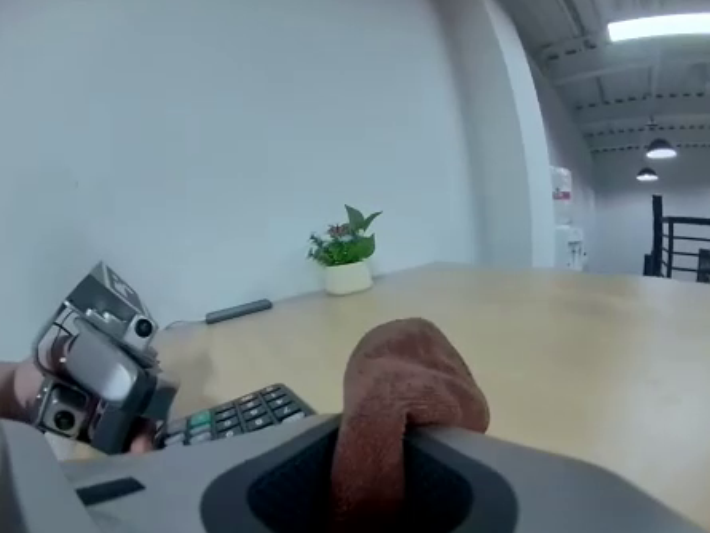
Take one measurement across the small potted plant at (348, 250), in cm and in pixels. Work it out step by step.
True size ≈ 16.0 cm
Opposite edges: (312, 246), (372, 253)
Size in the image = √((372 - 312)² + (253 - 246)²) = 60 px
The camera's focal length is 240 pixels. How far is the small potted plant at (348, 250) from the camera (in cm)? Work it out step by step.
Distance = focal length · true size / size in the image = 240 · 16.0 / 60 = 64.0 cm
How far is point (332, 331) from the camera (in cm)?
38.8
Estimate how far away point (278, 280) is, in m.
0.66
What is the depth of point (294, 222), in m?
0.67
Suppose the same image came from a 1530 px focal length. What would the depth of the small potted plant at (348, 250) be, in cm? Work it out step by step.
Distance = focal length · true size / size in the image = 1530 · 16.0 / 60 = 408.0 cm
